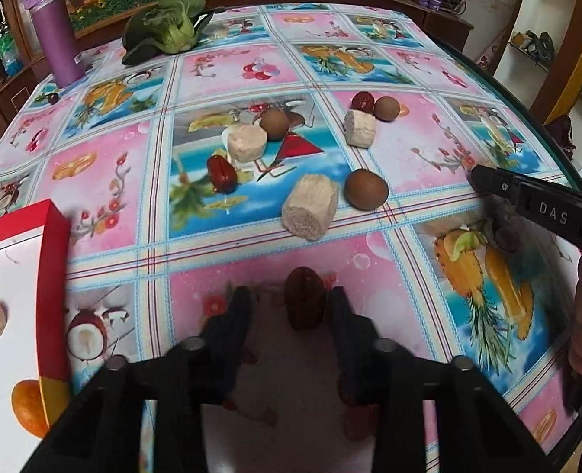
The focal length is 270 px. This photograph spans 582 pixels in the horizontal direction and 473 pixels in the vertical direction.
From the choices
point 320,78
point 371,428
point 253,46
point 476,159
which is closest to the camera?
point 371,428

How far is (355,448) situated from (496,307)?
0.385 ft

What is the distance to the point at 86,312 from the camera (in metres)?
0.115

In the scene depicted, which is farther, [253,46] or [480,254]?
[253,46]

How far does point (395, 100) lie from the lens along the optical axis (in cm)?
19.4

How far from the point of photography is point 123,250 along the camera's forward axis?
136mm

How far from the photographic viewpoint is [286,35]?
0.314 meters

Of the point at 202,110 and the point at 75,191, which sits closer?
the point at 75,191

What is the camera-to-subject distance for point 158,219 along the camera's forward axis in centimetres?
14.8

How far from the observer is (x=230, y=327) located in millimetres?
89

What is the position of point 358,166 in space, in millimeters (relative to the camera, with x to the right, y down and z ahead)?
(47, -48, 176)

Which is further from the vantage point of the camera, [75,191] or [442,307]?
[75,191]

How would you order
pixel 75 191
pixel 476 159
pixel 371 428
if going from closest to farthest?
pixel 371 428 < pixel 75 191 < pixel 476 159

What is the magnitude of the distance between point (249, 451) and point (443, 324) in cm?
11.7

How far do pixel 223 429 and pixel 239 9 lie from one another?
58.4 cm

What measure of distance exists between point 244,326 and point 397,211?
0.383 ft

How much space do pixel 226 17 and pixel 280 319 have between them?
1.620 feet

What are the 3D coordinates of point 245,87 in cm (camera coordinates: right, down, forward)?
(-4.3, -14.1, 22.3)

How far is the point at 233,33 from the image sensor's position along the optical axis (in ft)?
1.041

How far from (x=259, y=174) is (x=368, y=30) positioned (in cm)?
40.8

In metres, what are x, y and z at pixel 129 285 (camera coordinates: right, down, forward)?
(-0.089, 0.028, 0.126)

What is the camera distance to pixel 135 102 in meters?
0.214

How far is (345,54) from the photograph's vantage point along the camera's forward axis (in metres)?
0.283
